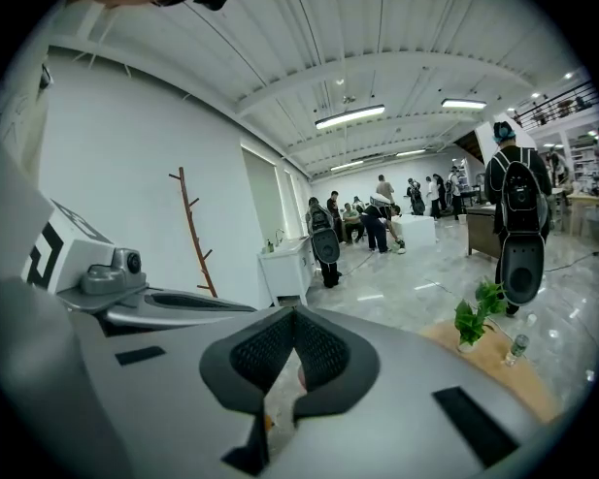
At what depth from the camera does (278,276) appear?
6.755ft

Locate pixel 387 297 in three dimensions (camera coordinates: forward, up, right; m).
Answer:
(1.665, -0.745, 1.131)

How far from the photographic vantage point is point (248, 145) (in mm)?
2278

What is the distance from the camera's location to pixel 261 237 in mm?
2281

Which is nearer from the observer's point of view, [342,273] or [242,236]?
[242,236]

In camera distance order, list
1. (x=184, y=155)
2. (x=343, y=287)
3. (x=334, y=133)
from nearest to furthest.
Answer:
(x=184, y=155) < (x=343, y=287) < (x=334, y=133)

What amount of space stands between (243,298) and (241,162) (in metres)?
1.982

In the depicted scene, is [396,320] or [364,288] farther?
[364,288]

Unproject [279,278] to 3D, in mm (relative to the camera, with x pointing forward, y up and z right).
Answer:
(2064, -567, -292)

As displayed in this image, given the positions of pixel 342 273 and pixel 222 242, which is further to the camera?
pixel 342 273

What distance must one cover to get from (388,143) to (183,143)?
5649 millimetres

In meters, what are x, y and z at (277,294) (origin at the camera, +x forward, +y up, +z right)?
(2.131, -0.829, -0.334)

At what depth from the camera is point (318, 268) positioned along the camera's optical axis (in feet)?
9.997

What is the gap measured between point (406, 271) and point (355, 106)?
10.537ft

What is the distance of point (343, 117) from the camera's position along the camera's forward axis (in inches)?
80.74

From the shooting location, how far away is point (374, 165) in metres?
4.722

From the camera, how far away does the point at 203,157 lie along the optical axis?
4.487 feet

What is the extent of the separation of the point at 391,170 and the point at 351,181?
1.617m

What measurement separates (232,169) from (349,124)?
3.016m

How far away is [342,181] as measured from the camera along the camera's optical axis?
5.078 meters

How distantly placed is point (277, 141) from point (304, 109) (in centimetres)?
114.5

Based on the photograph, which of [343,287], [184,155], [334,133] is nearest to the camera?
[184,155]

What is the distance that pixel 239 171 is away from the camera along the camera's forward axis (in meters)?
1.982
